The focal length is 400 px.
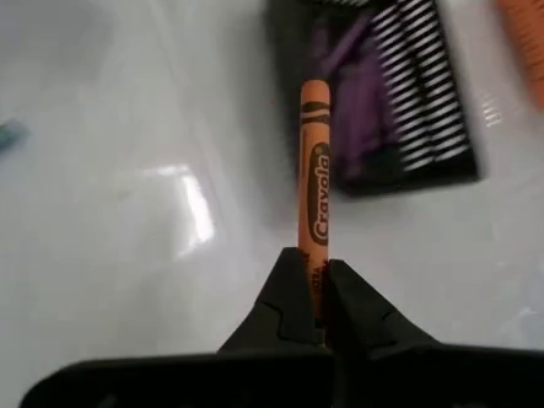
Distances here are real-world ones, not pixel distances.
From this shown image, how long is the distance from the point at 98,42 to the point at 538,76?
0.366m

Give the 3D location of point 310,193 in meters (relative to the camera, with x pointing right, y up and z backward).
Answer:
(0.010, 0.003, -0.103)

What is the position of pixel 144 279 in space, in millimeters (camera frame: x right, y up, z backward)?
(-61, -36, -192)

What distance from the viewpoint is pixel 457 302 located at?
281 millimetres

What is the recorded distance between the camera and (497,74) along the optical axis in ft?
1.173

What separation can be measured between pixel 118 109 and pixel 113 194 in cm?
4.4

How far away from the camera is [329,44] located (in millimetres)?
262

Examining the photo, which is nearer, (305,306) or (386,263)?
(305,306)

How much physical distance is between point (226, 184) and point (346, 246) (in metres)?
0.085

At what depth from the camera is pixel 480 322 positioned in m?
0.287

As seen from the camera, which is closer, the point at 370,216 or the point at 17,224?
the point at 17,224

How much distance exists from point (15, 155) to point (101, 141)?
0.037 meters

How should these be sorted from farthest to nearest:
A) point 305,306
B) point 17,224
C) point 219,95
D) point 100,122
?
point 219,95
point 100,122
point 17,224
point 305,306

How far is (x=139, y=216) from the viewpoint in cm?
19.7

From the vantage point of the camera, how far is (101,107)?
7.84 inches

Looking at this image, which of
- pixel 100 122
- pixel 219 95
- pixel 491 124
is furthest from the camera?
pixel 491 124

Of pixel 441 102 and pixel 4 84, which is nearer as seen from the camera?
pixel 4 84

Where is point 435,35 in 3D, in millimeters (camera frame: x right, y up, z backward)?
(103, 107, -250)

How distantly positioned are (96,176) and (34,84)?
51 millimetres

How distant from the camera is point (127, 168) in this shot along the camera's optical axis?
19.9 cm

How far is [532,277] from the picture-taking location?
1.064 ft

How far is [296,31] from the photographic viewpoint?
0.835ft

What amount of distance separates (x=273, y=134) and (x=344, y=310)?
0.583 feet
